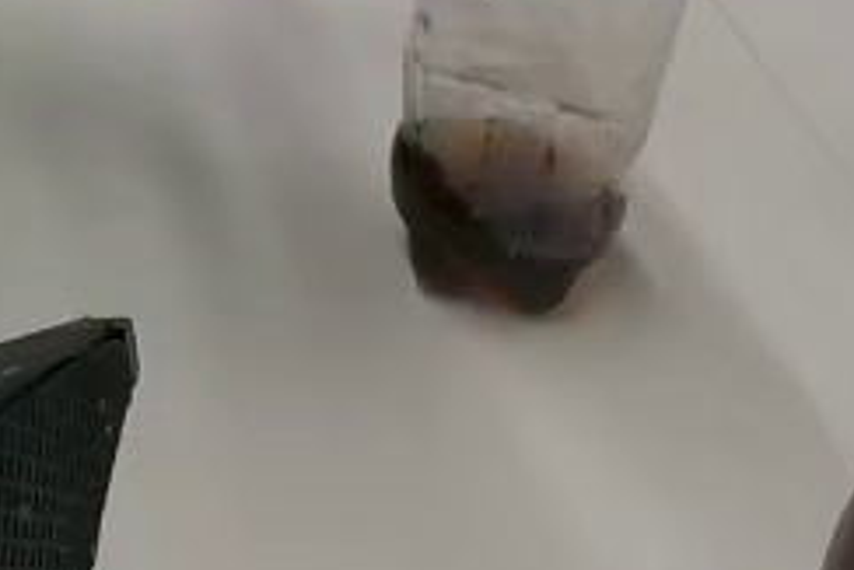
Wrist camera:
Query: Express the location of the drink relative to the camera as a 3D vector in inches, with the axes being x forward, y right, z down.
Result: [13.5, 0.4, -0.2]
